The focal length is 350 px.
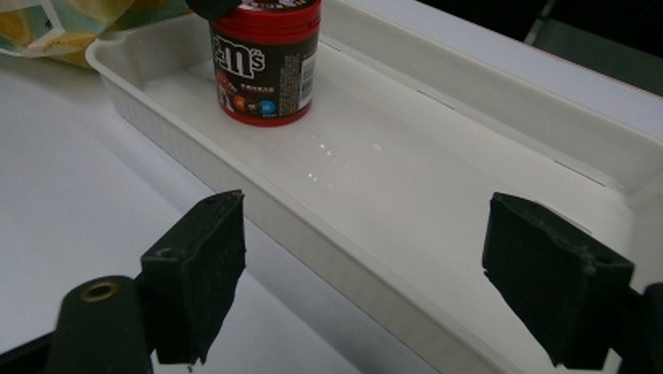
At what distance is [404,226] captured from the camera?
0.193m

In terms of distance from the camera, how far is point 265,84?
0.677ft

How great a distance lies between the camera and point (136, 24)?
0.230 meters

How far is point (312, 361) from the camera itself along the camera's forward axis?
0.141 metres

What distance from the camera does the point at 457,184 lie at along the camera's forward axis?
0.221 metres

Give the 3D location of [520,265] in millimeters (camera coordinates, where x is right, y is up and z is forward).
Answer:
(45, -19, 83)

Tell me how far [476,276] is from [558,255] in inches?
4.46

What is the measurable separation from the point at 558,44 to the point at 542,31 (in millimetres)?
101

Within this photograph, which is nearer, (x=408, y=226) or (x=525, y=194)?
(x=408, y=226)

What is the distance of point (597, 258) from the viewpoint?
0.066 metres

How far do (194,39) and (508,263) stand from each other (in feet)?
0.850

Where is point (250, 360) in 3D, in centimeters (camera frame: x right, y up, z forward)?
(-3.2, -6.8, 13.8)

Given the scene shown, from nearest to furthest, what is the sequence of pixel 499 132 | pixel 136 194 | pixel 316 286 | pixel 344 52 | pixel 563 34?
pixel 316 286
pixel 136 194
pixel 499 132
pixel 344 52
pixel 563 34

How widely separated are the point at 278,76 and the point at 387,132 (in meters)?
0.087

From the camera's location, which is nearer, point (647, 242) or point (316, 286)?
point (316, 286)

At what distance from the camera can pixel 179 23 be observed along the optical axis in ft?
0.798

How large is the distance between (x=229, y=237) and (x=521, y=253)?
69 mm

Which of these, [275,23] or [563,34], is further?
[563,34]

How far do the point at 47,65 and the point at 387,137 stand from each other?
24.6 centimetres

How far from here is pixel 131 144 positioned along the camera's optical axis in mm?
206

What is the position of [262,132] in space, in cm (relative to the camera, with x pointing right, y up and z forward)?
(-4.5, 3.5, 22.9)

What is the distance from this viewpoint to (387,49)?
0.304 metres

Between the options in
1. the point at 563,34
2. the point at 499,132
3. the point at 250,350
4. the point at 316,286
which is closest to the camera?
the point at 250,350
